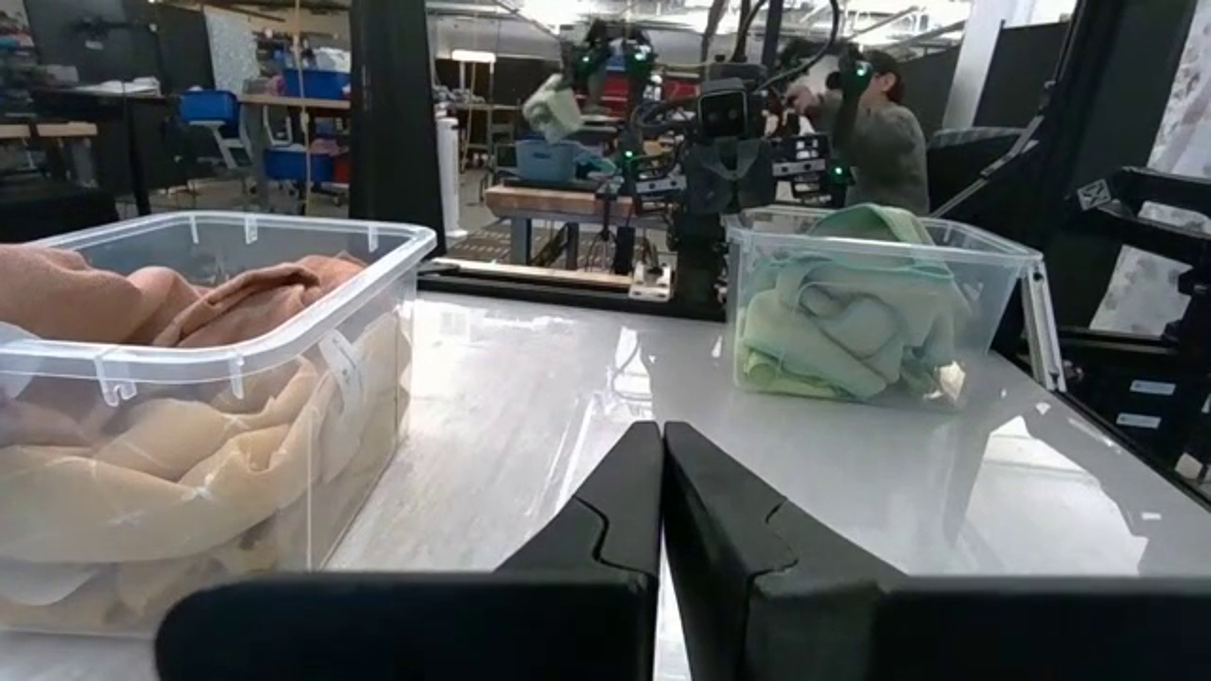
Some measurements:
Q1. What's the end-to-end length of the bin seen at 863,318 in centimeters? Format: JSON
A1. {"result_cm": 24.7}

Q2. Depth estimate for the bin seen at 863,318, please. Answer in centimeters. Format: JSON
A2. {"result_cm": 53.5}

